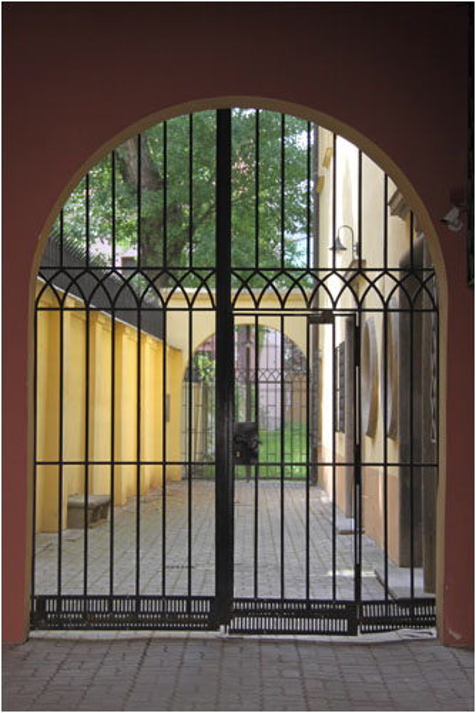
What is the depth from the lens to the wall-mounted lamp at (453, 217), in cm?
636.9
